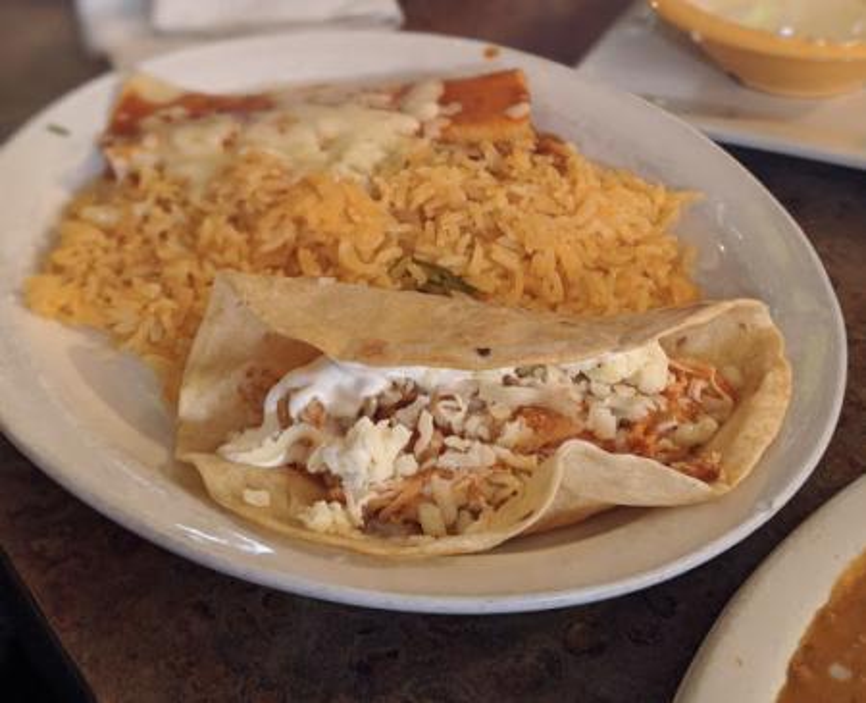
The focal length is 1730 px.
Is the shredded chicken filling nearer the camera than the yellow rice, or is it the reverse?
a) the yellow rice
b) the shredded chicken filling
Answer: b
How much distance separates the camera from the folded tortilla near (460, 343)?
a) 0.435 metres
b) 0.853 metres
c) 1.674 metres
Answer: a
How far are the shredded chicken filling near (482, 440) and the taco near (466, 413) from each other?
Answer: 0.008 metres
